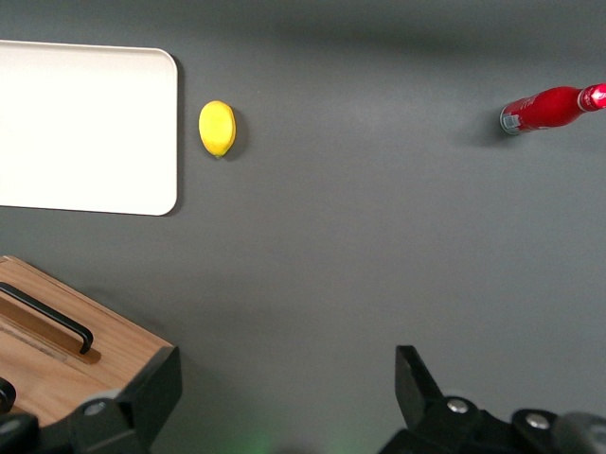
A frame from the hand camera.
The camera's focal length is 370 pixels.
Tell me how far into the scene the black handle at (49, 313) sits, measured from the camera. Close to 0.524 meters.
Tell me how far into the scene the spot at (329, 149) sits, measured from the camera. Close to 0.612 meters.
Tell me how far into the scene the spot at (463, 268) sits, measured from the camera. Close to 0.639 meters.
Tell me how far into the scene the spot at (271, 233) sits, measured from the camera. Close to 0.636 meters.
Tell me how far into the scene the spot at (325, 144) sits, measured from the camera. Close to 0.611 meters.
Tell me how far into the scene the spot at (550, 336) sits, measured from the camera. Close to 0.656 meters.
